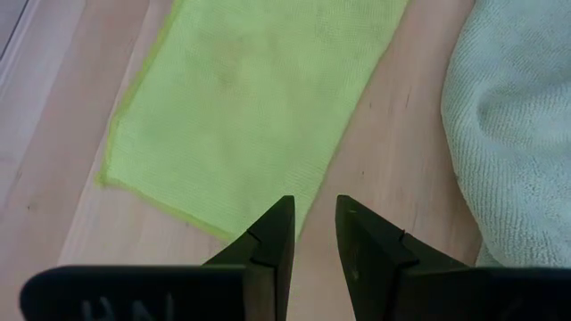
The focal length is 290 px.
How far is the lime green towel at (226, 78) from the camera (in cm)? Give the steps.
Physical span ≈ 14.9 cm
Opposite edges: (155, 44), (340, 133)
Span in the image = √((340 - 155)² + (133 - 44)²) = 205 px
Distance = focal length × physical span / span in the image = 290 × 14.9 / 205 = 21.1 cm
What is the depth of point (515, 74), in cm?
18.3
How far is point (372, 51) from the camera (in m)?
0.204
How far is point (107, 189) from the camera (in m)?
0.190
